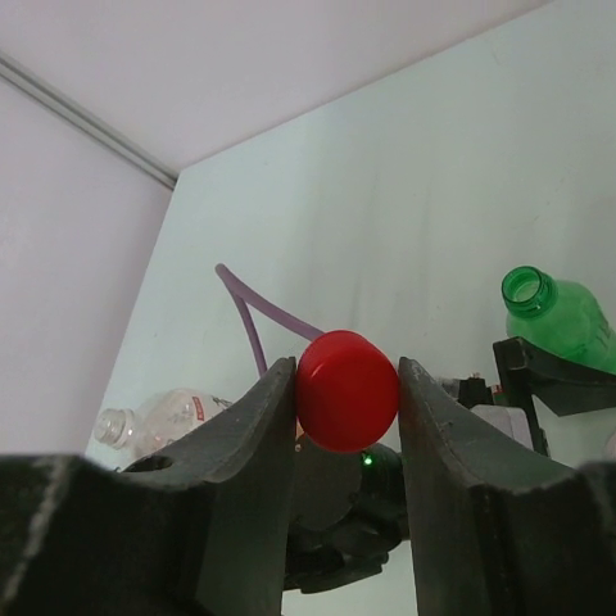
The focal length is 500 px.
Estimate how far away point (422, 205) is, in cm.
58.8
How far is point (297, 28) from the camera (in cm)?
68.4
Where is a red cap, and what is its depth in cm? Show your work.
Position in the image: (344, 379)
Opposite edges: (347, 331), (347, 452)
Span in the image = 452 - 331 = 121 px
Actual span ≈ 3.3 cm
Depth = focal length · actual span / span in the image = 500 · 3.3 / 121 = 13.6 cm
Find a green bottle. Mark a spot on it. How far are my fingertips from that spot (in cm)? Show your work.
Where the fingertips would meet: at (348, 368), depth ≈ 14.9 cm
Green bottle: at (553, 313), depth ≈ 29.9 cm
Forward = object depth - fingertip depth = 29.9 - 14.9 = 15.0 cm
Right of the fingertips ≈ 12.1 cm
Down from the fingertips ≈ -1.5 cm
Total distance = √(forward² + right² + down²) = √(15.0² + 12.1² + (-1.5)²) = 19.3 cm
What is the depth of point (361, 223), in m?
0.640
